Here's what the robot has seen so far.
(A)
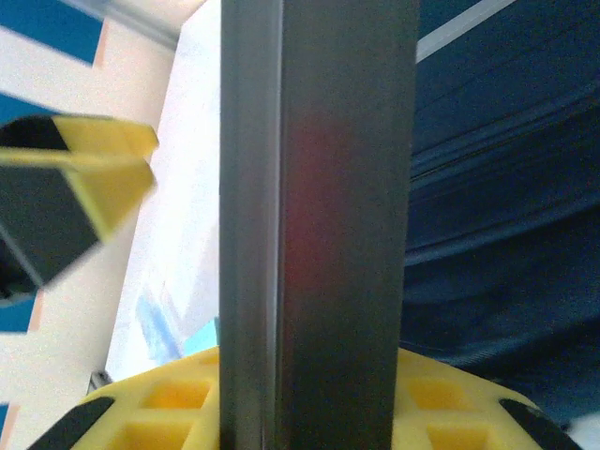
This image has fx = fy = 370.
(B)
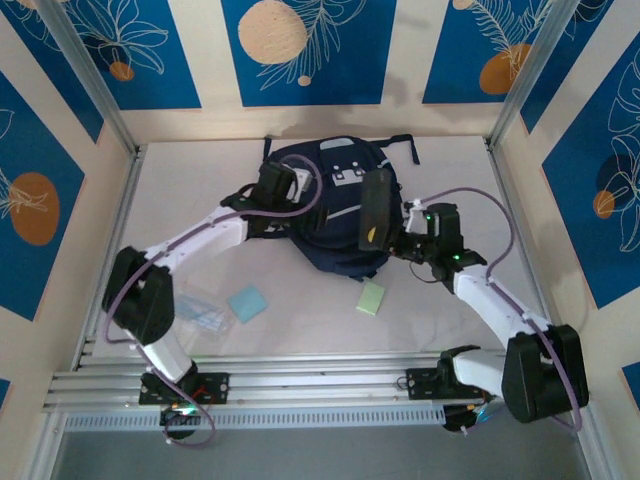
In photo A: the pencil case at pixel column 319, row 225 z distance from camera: 5.1 centimeters
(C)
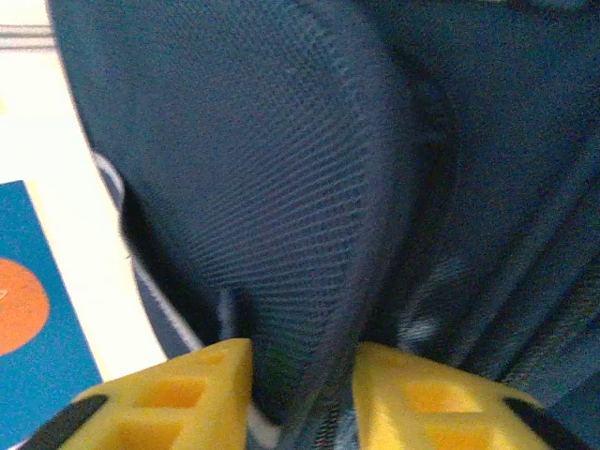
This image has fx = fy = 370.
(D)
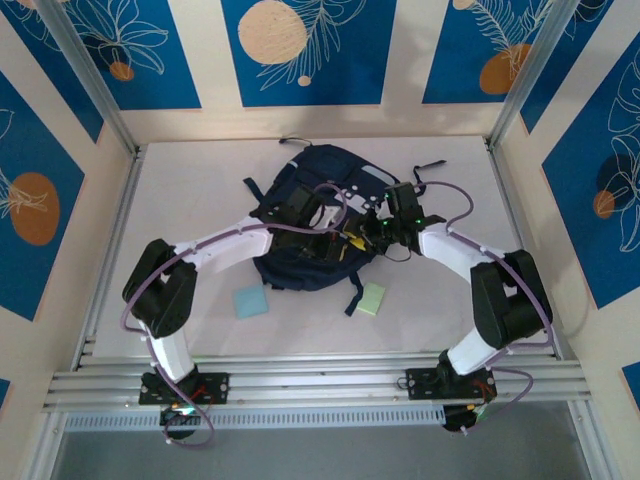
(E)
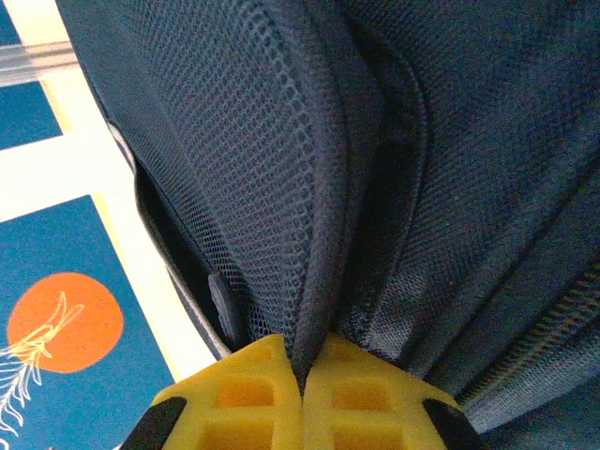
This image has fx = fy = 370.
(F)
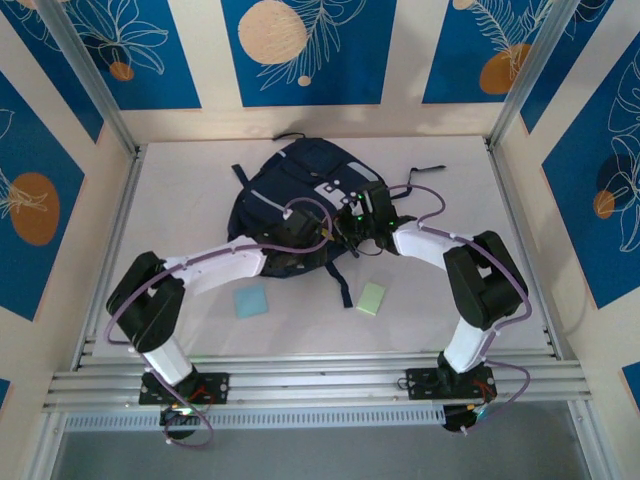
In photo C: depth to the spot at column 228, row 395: 6.5 centimeters
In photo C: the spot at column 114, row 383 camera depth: 6.8 centimeters
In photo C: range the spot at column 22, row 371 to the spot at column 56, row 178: 33.2 centimeters
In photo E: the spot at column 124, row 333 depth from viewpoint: 63.4 centimeters
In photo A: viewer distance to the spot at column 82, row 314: 72.1 centimeters
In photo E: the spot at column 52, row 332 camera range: 59.0 centimeters
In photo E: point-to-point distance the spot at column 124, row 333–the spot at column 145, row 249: 14.8 centimeters
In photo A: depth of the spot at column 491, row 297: 19.5 centimeters
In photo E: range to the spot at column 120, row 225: 64.8 centimeters
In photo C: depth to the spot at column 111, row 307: 68.9 centimeters
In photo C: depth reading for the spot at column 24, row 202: 62.8 centimeters
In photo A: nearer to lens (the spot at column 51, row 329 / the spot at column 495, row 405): the spot at column 495, row 405
